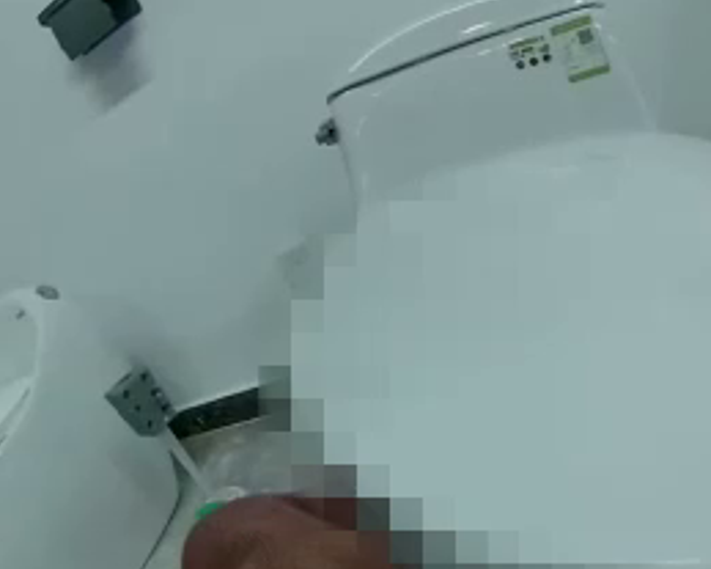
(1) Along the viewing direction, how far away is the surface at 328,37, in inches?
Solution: about 31.6 inches
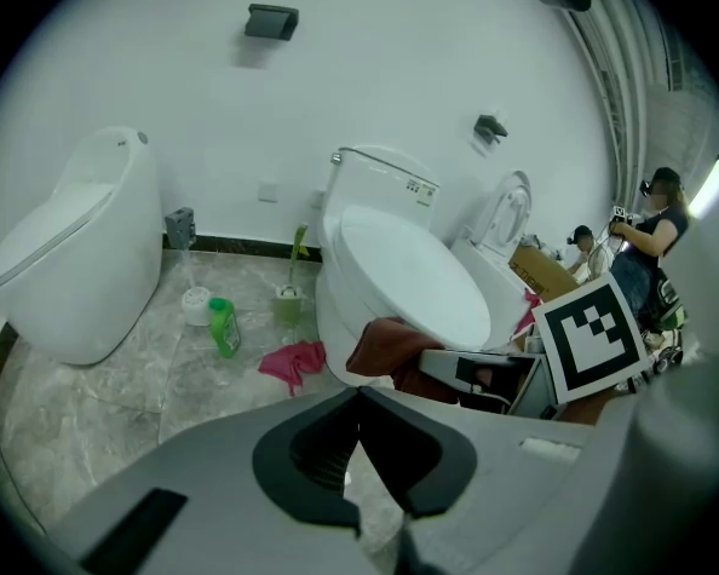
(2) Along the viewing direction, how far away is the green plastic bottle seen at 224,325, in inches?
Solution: about 16.2 inches
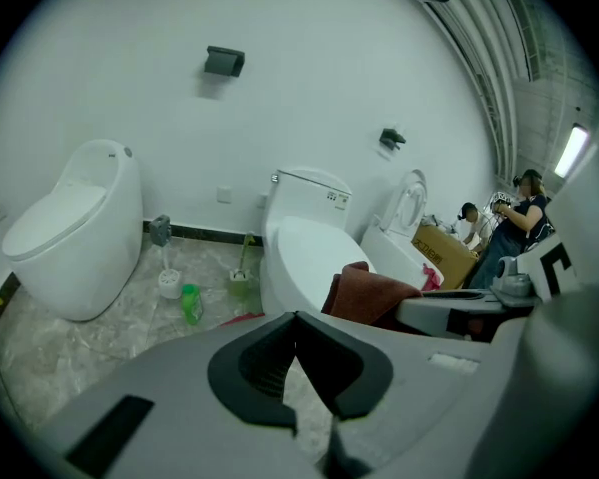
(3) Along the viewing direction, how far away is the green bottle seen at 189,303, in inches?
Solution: about 17.4 inches
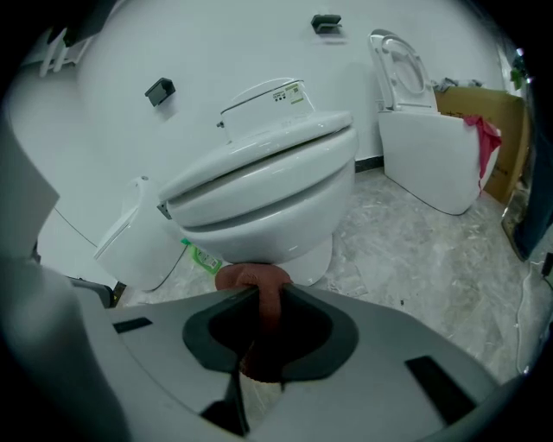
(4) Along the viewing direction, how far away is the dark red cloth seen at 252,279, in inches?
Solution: about 3.9 inches
